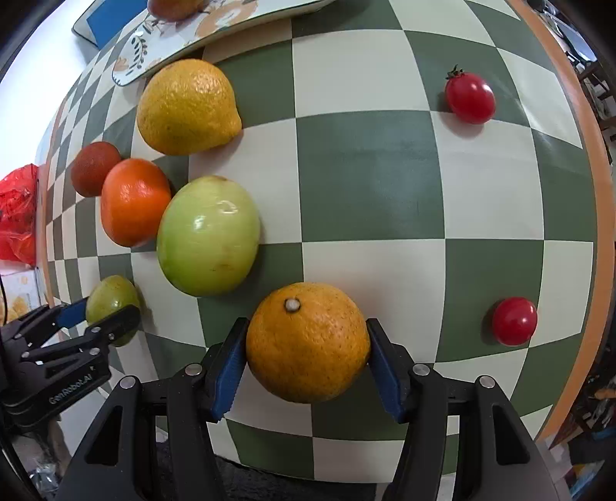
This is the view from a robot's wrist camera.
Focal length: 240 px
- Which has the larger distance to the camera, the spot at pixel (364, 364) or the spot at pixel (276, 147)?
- the spot at pixel (276, 147)
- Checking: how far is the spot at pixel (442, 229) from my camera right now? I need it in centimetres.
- 10.9 centimeters
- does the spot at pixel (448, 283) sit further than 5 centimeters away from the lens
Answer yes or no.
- yes
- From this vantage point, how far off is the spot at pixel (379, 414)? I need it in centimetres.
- 12.9 centimeters
